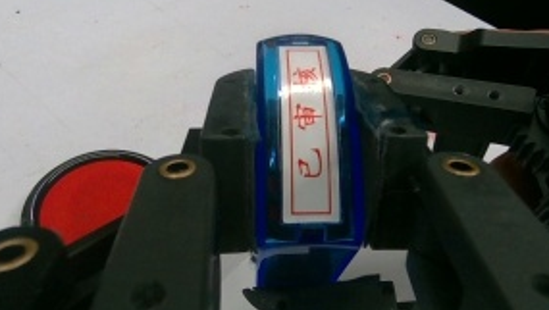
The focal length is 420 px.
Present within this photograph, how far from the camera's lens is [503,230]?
0.062m

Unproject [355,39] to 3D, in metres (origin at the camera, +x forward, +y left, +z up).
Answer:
(0.357, -0.070, 0.100)

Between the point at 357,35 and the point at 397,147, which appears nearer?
the point at 397,147

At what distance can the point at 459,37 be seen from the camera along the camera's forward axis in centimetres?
13.7

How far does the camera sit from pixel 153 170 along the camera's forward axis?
0.078 metres

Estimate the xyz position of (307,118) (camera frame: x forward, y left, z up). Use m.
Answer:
(0.093, -0.007, 0.008)

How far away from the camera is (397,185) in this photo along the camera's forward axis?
84mm

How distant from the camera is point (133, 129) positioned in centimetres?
23.6

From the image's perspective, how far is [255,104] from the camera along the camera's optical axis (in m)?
0.096

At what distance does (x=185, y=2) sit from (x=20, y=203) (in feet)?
0.671

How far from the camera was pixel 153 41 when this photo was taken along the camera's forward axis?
11.39 inches

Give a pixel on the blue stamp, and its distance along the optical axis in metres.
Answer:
(307, 155), 0.091 metres

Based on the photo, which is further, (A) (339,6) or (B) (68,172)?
(A) (339,6)

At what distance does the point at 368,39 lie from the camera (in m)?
0.362

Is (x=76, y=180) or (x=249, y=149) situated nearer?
(x=249, y=149)

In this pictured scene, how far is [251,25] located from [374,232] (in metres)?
0.274

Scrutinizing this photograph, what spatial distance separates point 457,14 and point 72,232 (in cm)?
42.4

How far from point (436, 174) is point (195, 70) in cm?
23.0
